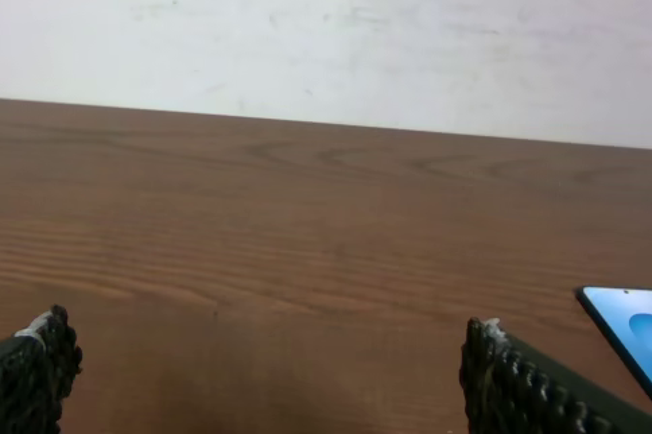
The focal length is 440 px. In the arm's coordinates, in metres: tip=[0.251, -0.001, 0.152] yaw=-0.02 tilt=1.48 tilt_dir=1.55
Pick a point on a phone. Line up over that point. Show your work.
Phone: pixel (648, 325)
Where the gripper would land: below the picture
Offset right in the picture ≈ 0.286 m
Offset up in the picture ≈ 0.158 m
Picture right, in the arm's axes = (cos(yaw), sin(yaw)) = (cos(-0.02), sin(-0.02)) = (1.000, -0.020)
Picture up, in the arm's axes = (-sin(yaw), cos(yaw)) = (0.020, 1.000)
Move = offset right × picture right + offset up × picture up = 0.286 × (1.000, -0.020) + 0.158 × (0.020, 1.000) = (0.289, 0.152) m
Target = tip + move = (0.251, -0.001) + (0.289, 0.152) = (0.540, 0.151) m
Length of the move = √(0.289² + 0.152²) = 0.327 m
Lined up to begin with (within 0.02 m)? 0.327 ≥ 0.02, so no
